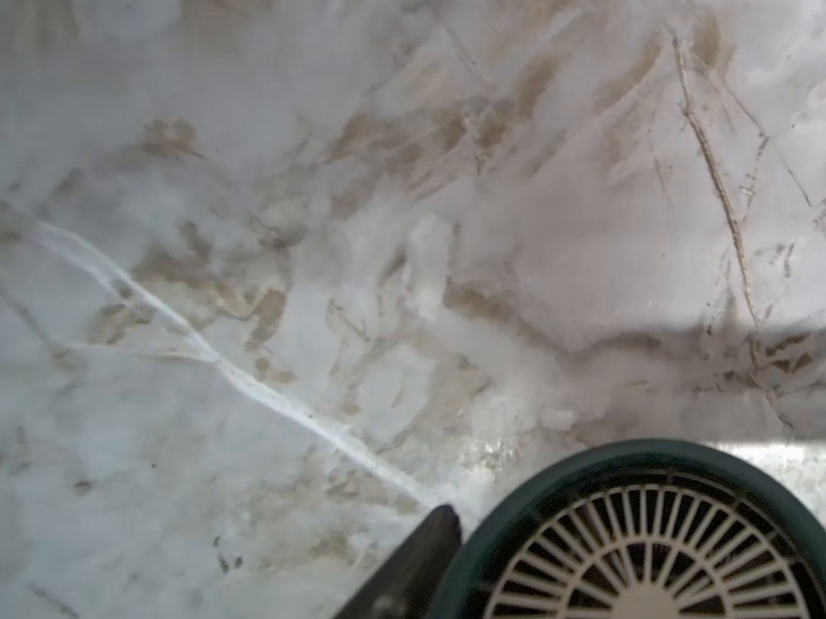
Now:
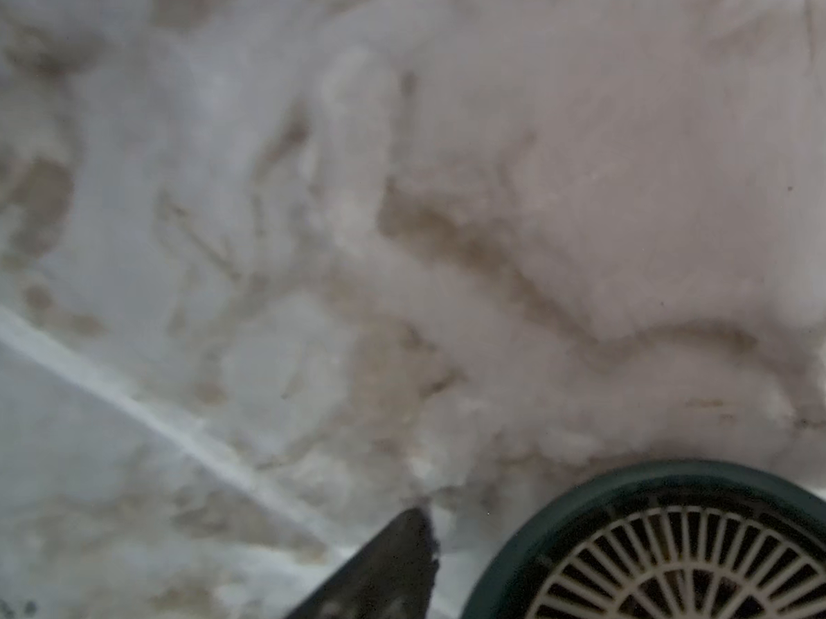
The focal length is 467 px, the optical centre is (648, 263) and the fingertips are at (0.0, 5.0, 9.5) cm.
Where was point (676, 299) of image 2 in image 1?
[610, 323]
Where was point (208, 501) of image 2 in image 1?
[347, 477]
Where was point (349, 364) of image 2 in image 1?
[429, 382]
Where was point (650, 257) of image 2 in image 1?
[592, 301]
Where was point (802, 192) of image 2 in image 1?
[671, 256]
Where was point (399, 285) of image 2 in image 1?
[456, 333]
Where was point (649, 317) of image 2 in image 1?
[596, 335]
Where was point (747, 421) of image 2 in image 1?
[663, 391]
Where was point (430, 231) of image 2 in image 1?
[471, 302]
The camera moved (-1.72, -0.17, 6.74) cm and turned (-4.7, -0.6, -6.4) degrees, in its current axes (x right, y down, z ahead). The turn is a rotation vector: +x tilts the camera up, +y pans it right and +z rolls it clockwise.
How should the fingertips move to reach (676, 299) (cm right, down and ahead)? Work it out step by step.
Same point in image 1: (610, 323)
Lens distortion: small
With the camera's turn undone = (610, 323) rotated by (4.7, 0.6, 6.4) degrees = (611, 280)
Disparity in x = 611 - 676 = -65 px
Pixels from centre = 611 - 648 = -37 px
Depth = (focal length · move right - pixels from centre · move ahead) / disparity = (467 · (-1.72) - (-37) · 6.74) / (-65) = (-803.24 - (-249.38)) / (-65) = -553.86 / (-65) = 8.5 cm
Right of the camera = (x - centre x) · depth / focal length = (676 - 648) · 8.5 / 467 = 0.5 cm
Down from the camera = (y - centre y) · depth / focal length = (299 - 263) · 8.5 / 467 = 0.7 cm
Offset = (right, down, depth) - fingertips = (0.5, 0.7, 8.5) - (0.0, 5.0, 9.5) = (0.5, -4.3, -1.0) cm
Between the fingers? no
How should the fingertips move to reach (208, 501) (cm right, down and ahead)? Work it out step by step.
Same point in image 1: (347, 477)
Lens distortion: small
With the camera's turn undone = (347, 477) rotated by (4.7, 0.6, 6.4) degrees = (344, 398)
Disparity in x = 344 - 208 = 136 px
Pixels from centre = 344 - 648 = -304 px
Depth = (focal length · move right - pixels from centre · move ahead) / disparity = (467 · (-1.72) - (-304) · 6.74) / 136 = (-803.24 - (-2048.96)) / 136 = 1245.72 / 136 = 9.2 cm
Right of the camera ≈ -8.7 cm
Down from the camera ≈ 4.4 cm
Offset = (right, down, depth) - fingertips = (-8.7, 4.4, 9.2) - (0.0, 5.0, 9.5) = (-8.7, -0.6, -0.3) cm
Between the fingers? no
